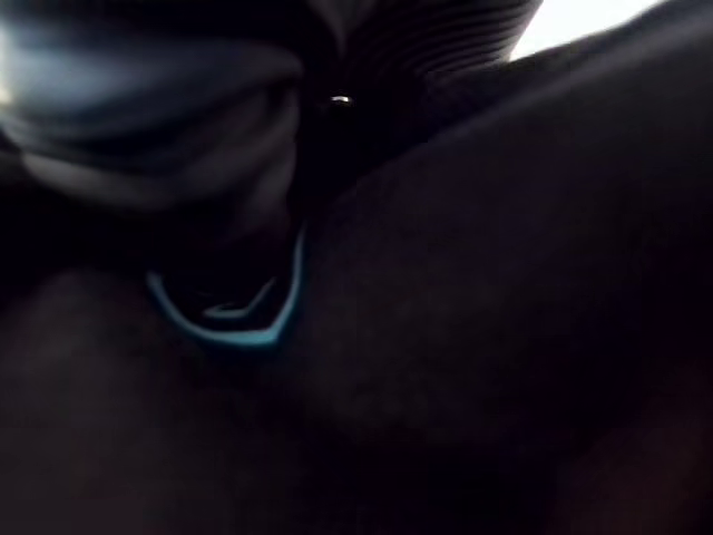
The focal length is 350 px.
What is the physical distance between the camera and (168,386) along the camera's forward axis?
0.075m

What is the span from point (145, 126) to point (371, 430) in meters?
0.071

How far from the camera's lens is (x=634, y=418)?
64 millimetres

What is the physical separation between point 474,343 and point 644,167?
0.042 m

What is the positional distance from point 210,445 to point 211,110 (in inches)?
2.50

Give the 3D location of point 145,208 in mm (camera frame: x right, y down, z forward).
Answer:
(-41, -16, 76)

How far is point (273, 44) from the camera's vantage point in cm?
6.4

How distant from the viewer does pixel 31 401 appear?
6.7cm

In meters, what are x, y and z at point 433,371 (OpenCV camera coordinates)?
(0.019, 0.018, 0.071)

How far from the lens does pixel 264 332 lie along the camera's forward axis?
83 millimetres

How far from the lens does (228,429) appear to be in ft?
0.236

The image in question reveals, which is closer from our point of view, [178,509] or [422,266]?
[178,509]

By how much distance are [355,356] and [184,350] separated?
3.9cm

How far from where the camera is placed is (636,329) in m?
0.068

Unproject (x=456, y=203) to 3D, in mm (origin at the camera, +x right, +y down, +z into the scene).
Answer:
(24, -17, 73)

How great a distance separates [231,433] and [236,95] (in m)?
0.065

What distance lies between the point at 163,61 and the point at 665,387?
0.341 feet

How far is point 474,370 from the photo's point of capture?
0.068 metres

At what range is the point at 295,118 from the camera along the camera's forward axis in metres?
0.082

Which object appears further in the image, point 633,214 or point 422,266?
point 422,266
